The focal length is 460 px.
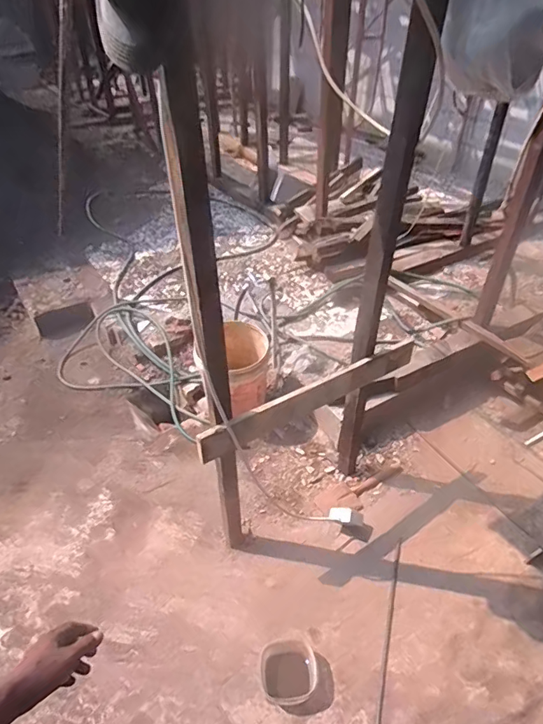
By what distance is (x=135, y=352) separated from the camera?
2.221 meters

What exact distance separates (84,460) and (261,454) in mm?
704

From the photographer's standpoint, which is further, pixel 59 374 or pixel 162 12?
pixel 59 374

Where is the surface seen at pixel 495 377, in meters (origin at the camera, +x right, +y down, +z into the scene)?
(1.007, 0.079, 2.043)

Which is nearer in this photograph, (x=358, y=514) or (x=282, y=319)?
(x=358, y=514)

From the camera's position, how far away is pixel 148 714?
110.6 cm

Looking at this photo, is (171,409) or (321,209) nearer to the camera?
(171,409)

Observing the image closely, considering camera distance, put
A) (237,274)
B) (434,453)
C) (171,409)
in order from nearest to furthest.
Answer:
(434,453) → (171,409) → (237,274)

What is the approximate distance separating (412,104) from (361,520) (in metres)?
1.233

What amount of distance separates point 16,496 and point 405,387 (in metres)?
1.570

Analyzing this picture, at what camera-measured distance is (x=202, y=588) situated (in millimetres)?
1389

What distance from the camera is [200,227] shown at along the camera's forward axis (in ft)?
3.085

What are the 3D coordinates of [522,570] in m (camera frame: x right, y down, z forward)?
(0.830, 0.691, 1.404)

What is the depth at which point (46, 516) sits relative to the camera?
1.576 metres

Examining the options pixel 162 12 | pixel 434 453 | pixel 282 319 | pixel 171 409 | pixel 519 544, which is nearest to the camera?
pixel 162 12

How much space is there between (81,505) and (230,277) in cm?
144.1

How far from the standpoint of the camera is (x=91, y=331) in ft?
7.596

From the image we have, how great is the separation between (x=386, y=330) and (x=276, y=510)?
3.465 feet

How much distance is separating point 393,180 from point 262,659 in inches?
52.00

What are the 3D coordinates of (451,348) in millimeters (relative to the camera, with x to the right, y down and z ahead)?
(779, -46, 1997)

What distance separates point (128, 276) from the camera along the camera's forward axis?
2.578m

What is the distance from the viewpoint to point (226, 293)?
244.6 centimetres

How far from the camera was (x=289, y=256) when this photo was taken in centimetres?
270.8
